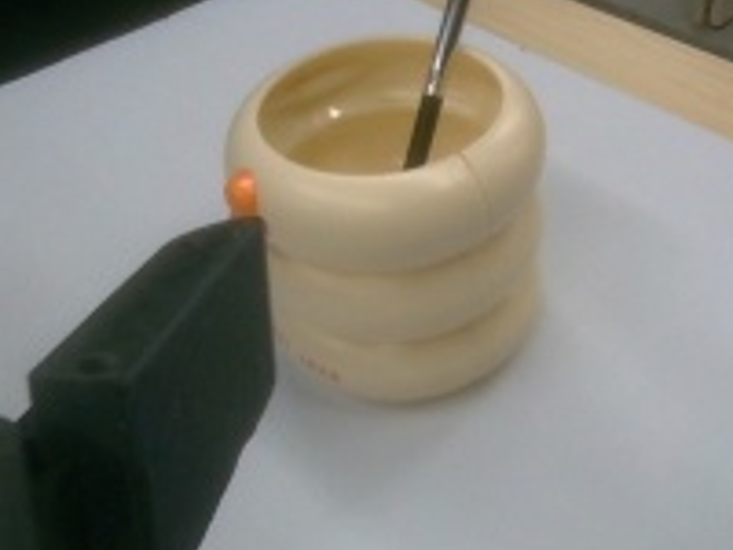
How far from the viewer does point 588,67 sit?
47.0 centimetres

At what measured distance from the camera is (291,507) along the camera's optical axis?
0.887ft

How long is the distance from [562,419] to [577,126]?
0.578 feet

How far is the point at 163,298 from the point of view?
0.081 meters

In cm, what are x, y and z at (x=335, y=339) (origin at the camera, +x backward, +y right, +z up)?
(-27.2, -0.9, -2.1)

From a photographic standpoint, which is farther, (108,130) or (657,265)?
(108,130)

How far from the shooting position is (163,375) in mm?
74

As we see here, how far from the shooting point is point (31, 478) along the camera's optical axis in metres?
0.071

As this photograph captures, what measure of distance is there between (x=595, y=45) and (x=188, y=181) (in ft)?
0.881

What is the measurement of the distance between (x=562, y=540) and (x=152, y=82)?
33.9 cm

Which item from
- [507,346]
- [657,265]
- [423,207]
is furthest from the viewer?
[657,265]

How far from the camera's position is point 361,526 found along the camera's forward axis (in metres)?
0.262

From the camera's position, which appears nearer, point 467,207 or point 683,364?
point 467,207

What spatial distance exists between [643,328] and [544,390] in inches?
1.94

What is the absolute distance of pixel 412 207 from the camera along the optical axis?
224 mm

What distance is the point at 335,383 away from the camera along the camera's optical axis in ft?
0.931

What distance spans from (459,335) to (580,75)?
0.226 m

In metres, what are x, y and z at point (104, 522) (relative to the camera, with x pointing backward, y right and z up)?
(-0.073, -0.022, -0.021)

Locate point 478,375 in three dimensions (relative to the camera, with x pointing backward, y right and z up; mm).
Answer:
(-280, 40, -35)

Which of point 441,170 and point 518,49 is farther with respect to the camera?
point 518,49

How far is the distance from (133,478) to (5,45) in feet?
3.078

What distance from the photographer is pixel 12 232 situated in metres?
0.382

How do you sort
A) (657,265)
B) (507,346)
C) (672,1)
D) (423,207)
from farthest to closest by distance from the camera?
(672,1) > (657,265) > (507,346) > (423,207)
